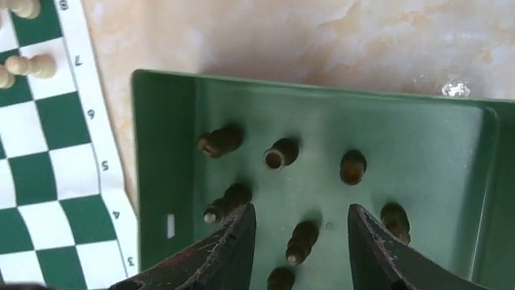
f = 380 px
Does the green tray at (459, 162) appear somewhere other than left of the photo's centre?
Answer: yes
Suppose the image is cut in two down the middle and only the right piece is saved. Is the part of the green tray at (459, 162) in the saved piece?
Answer: yes
